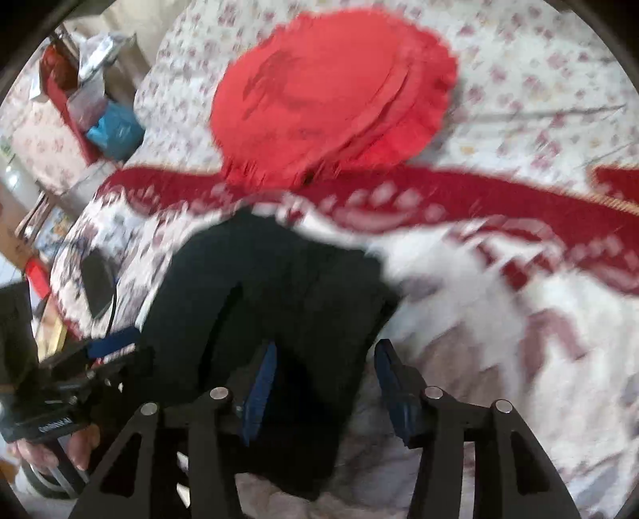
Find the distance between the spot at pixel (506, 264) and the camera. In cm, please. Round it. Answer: 15 cm
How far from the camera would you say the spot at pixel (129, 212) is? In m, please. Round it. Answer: 0.42 m
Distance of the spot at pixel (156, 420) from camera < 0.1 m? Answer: Yes
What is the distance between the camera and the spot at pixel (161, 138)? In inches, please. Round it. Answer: 22 in
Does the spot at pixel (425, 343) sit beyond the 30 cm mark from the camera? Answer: No
